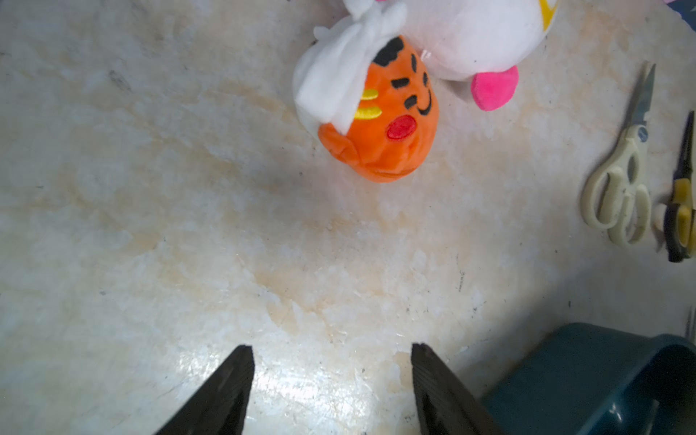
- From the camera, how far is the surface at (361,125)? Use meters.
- 0.131 meters
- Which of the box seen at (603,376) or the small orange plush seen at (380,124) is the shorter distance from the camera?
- The small orange plush
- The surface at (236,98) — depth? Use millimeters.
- 166 millimeters
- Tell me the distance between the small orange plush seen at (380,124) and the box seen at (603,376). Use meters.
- 0.219 meters
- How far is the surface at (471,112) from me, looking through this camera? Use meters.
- 0.214 meters
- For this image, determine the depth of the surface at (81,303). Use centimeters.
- 14.1 centimeters
